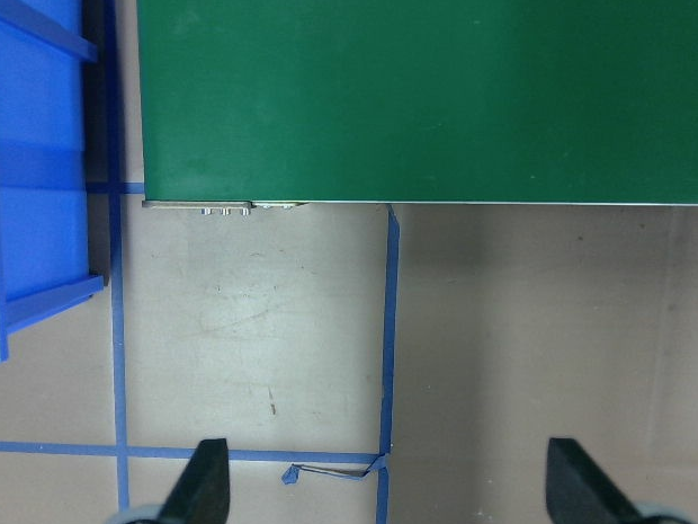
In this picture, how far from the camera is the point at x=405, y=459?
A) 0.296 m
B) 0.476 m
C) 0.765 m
B)
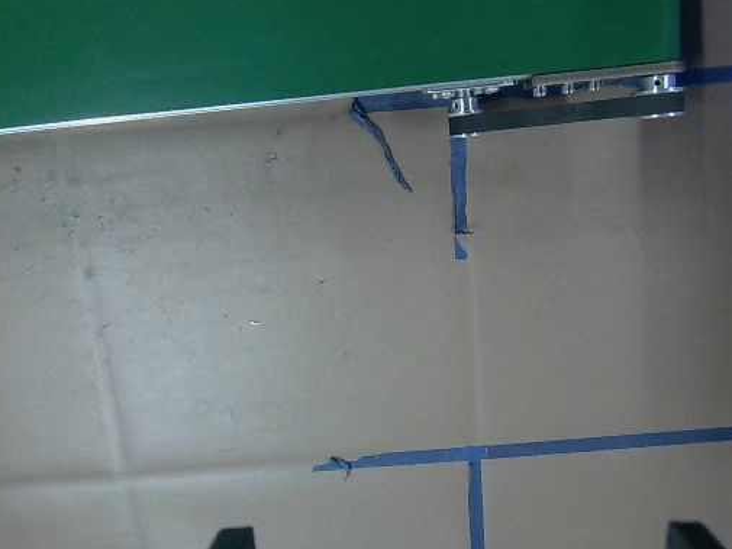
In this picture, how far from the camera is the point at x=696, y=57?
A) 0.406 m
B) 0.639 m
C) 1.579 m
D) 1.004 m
A)
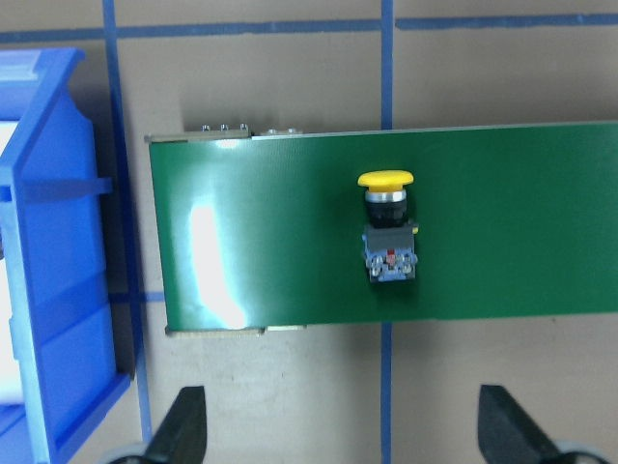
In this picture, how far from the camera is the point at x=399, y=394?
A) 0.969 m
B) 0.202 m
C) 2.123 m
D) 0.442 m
D)
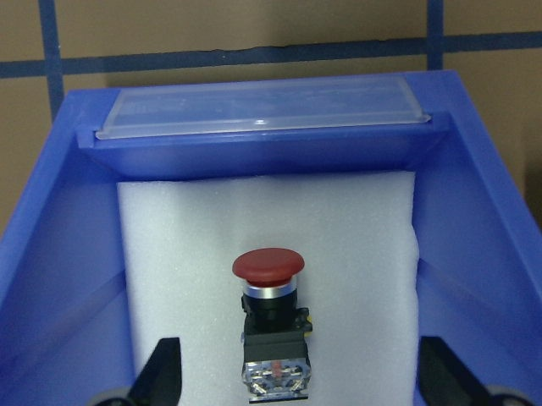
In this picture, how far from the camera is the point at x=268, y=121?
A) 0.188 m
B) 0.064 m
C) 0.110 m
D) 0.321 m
A)
